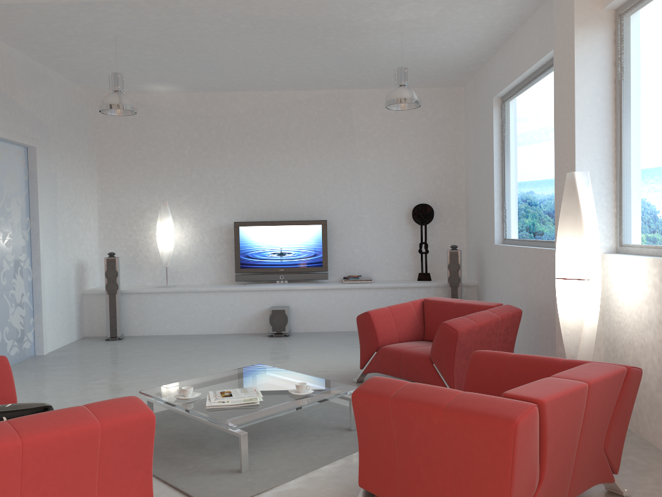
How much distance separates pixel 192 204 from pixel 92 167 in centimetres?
153

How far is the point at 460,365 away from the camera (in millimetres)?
4488

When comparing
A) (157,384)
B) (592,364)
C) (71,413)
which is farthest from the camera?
(157,384)

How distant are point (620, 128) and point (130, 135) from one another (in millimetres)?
6737

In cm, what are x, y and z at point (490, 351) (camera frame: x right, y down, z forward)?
(93, 60, 336)

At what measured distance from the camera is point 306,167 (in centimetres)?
856

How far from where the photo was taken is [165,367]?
6.10 meters

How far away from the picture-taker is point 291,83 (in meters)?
8.08

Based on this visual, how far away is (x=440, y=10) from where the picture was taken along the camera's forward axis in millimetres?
5488

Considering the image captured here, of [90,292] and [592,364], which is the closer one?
[592,364]

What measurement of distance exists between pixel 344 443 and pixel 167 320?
486 centimetres

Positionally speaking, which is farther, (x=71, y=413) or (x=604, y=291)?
(x=604, y=291)

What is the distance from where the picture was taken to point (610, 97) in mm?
4271

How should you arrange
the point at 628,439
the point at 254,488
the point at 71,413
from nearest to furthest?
1. the point at 71,413
2. the point at 254,488
3. the point at 628,439

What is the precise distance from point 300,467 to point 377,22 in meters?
4.35

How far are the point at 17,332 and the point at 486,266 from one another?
572 centimetres

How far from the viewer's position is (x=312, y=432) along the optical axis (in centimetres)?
400

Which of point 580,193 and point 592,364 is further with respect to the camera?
point 580,193

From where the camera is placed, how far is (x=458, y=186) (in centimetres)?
858

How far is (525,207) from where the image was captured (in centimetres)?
636

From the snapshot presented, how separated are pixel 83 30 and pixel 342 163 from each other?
394 centimetres

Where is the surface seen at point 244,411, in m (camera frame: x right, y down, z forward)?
(-0.54, 1.02, 3.59)

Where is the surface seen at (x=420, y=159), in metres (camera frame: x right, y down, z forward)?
(1.34, -1.33, 8.56)
